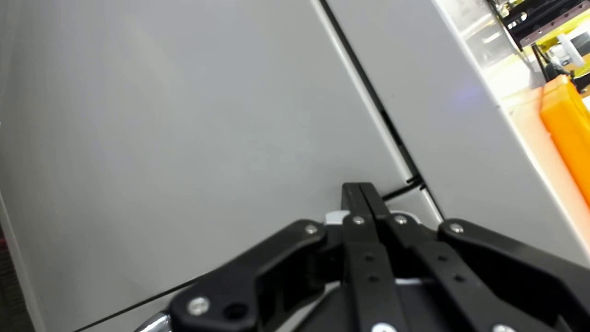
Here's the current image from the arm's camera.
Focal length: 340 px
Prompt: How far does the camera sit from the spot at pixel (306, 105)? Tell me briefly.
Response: Close to 18.1 cm.

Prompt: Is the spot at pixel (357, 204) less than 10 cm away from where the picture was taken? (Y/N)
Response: N

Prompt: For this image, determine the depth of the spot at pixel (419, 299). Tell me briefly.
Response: Around 8.9 cm.

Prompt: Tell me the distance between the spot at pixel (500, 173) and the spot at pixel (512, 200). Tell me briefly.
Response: Around 1.2 cm.

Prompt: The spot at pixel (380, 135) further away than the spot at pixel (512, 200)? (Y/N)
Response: Y

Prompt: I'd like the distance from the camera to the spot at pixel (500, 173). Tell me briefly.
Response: 13.9 cm.

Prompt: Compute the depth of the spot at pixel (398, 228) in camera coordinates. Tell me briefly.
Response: The camera is 12.1 cm from the spot at pixel (398, 228).

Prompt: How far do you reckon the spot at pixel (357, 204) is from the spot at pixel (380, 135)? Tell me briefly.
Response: About 3.8 cm apart.

